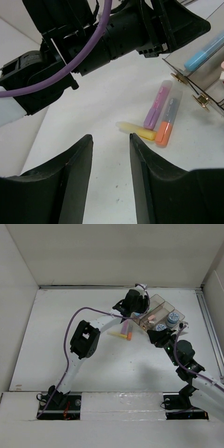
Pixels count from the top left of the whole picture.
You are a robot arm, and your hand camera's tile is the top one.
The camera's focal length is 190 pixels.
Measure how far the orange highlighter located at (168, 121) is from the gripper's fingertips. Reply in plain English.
Measured at the fingertips, my distance to the orange highlighter located at (168, 121) is 22.4 centimetres.
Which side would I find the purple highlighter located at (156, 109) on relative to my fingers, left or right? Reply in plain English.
To reach the purple highlighter located at (156, 109), the hand has to go right.
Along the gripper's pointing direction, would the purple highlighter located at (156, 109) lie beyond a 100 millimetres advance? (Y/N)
Y
